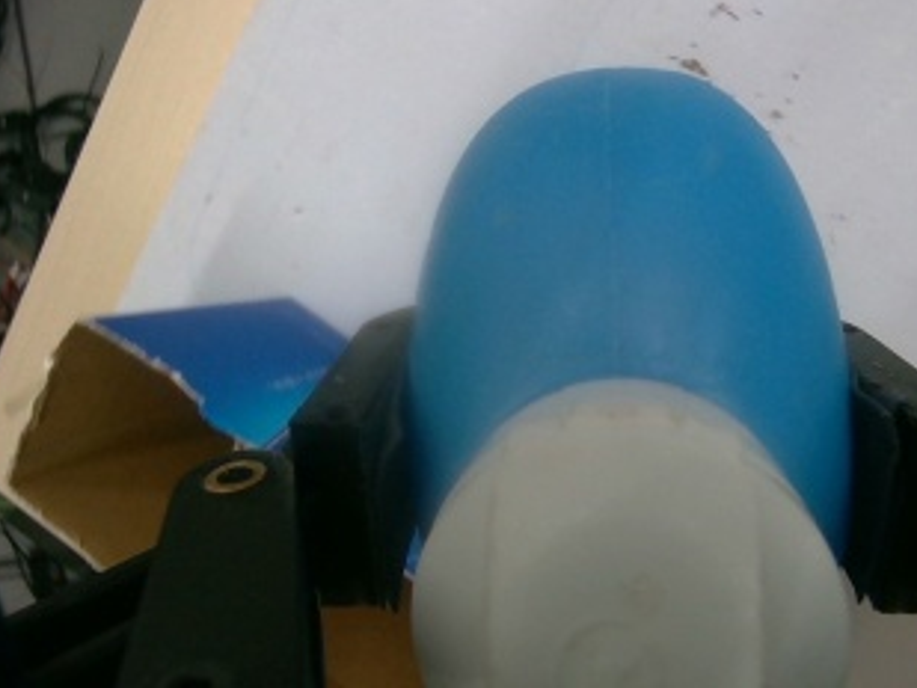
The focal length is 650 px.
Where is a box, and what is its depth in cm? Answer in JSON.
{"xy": [176, 363], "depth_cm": 29.4}
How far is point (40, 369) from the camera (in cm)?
51.3
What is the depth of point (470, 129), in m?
0.399
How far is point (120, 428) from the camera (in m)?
0.358
